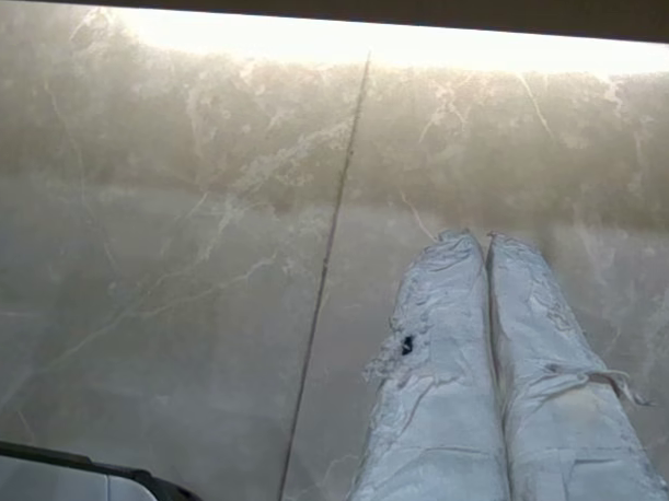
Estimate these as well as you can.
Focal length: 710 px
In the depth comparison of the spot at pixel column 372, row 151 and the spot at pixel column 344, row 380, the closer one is the spot at pixel column 344, row 380.
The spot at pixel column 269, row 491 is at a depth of 663 millimetres.
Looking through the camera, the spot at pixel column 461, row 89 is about 811 millimetres away.
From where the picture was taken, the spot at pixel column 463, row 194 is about 755 millimetres away.
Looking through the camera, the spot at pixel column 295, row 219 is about 781 millimetres away.
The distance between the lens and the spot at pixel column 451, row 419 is 78 millimetres.
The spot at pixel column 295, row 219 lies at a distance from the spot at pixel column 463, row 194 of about 184 millimetres.
